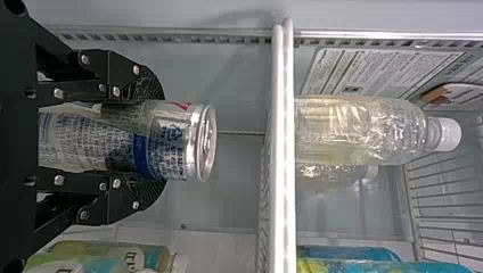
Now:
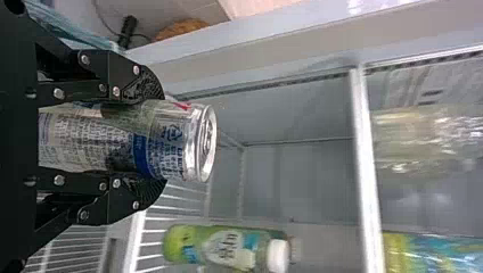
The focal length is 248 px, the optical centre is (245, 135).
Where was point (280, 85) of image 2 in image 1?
[181, 41]
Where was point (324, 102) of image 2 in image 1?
[235, 81]
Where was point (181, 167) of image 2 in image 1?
moved
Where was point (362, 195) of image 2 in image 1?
[275, 212]
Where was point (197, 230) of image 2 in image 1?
out of view
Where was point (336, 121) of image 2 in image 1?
[247, 110]
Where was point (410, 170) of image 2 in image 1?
[319, 174]
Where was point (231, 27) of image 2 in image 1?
out of view
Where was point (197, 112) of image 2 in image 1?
moved
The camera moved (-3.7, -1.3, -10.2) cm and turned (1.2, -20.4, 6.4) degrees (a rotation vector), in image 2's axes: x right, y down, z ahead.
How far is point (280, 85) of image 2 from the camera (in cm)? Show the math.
Match in image 1: (181, 41)
Lens distortion: small
Without the rotation = (181, 41) rotated by (-1.2, 20.4, -6.4) degrees = (261, 52)
Parallax in y = 52 - 85 = -33 px
Pixels from centre = 52 - 135 = -83 px
Depth = (focal length * move down - pixels from centre * move ahead) / parallax = (248 * (-1.3) - (-83) * (-10.2)) / (-33) = (-322.4 - 846.6) / (-33) = -1169 / (-33) = 35.4 cm
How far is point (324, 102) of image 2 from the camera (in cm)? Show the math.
Match in image 1: (235, 81)
Lens distortion: small
Without the rotation = (235, 81) rotated by (-1.2, 20.4, -6.4) degrees = (320, 80)
Parallax in y = 80 - 102 = -22 px
Pixels from centre = 80 - 135 = -55 px
Depth = (focal length * move down - pixels from centre * move ahead) / parallax = (248 * (-1.3) - (-55) * (-10.2)) / (-22) = (-322.4 - 561) / (-22) = -883.4 / (-22) = 40.2 cm
